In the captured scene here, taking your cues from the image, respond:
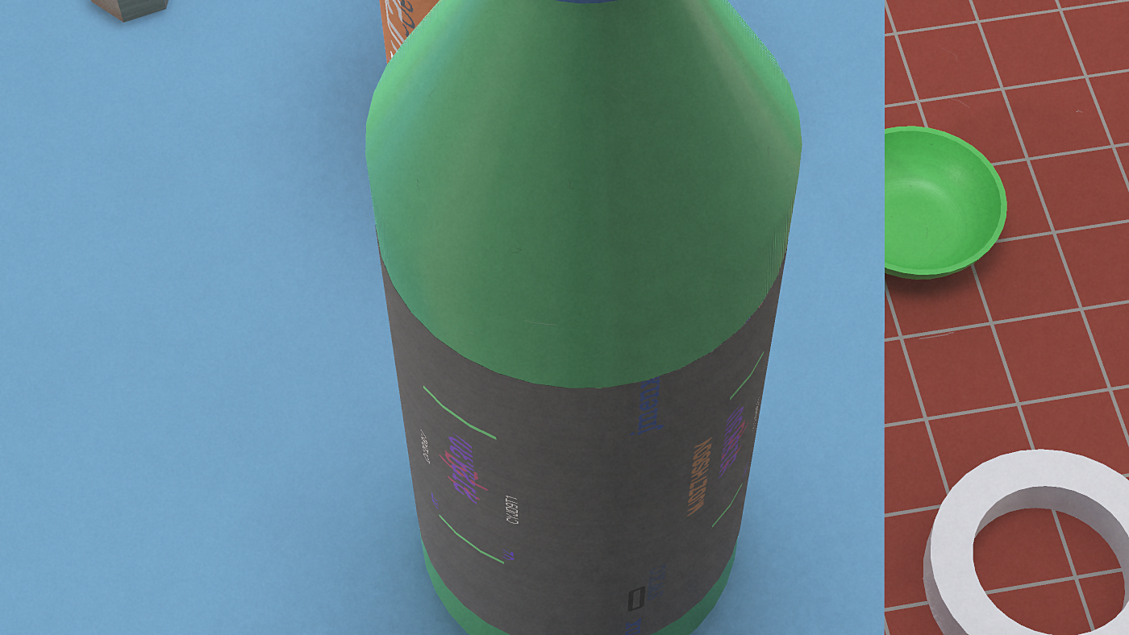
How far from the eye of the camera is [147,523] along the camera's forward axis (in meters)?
0.451

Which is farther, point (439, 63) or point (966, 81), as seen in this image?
point (966, 81)

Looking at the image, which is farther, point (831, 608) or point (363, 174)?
point (363, 174)

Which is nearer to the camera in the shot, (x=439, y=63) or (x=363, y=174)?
(x=439, y=63)

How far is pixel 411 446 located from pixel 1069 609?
658 millimetres

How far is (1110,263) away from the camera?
1.079m

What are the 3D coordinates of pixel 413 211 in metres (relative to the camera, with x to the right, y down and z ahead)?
(-0.023, -0.016, 0.312)

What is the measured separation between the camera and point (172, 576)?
444 millimetres

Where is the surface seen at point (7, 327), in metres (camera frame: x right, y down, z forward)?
(-0.128, 0.002, 0.476)

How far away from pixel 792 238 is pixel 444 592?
12.2cm

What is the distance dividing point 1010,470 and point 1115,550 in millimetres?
64

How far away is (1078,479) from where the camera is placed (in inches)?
38.93

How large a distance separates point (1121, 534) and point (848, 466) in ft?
1.851

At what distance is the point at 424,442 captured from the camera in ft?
1.228

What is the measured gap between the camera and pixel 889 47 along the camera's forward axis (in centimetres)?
115.2

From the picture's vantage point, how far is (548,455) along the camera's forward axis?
0.347m

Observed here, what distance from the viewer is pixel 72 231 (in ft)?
1.605

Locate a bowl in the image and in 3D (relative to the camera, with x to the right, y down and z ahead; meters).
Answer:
[938, 203], at (0.197, -0.060, 1.094)
